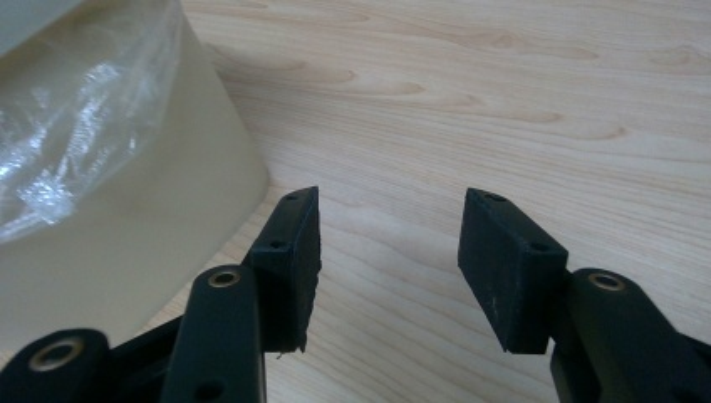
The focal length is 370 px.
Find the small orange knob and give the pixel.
not found

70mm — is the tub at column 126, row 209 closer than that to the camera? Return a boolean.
false

